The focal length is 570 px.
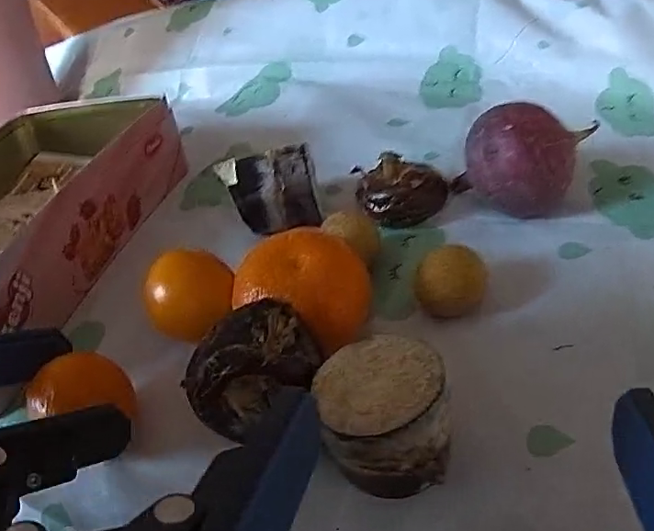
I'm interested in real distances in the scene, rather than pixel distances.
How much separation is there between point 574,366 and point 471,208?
0.102 metres

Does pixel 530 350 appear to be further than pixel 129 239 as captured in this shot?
No

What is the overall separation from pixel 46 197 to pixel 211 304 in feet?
0.710

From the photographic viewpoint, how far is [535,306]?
0.196m

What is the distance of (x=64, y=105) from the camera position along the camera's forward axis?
353 mm

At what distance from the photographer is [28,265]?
22.3 centimetres

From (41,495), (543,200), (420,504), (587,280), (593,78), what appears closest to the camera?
(420,504)

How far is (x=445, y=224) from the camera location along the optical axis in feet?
0.809

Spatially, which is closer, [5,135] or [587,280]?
[587,280]

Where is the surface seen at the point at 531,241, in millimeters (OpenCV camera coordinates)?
(85, -10, 225)

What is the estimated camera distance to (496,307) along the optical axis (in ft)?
0.654

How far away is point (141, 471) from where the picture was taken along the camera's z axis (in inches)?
6.74

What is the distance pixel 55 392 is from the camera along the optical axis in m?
0.160

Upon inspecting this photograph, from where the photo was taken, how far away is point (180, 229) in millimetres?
283

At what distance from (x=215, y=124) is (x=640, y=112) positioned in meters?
0.286

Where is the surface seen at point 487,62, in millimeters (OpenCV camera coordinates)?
(107, -142, 363)

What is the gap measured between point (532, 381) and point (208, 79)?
0.365m

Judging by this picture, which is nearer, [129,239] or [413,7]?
[129,239]

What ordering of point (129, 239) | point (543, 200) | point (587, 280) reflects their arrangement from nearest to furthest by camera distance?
1. point (587, 280)
2. point (543, 200)
3. point (129, 239)

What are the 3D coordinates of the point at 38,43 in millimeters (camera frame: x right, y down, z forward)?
(-278, -194, 444)

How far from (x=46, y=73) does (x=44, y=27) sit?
108.1cm

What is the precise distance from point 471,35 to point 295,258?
10.46 inches

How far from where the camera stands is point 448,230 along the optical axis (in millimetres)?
242
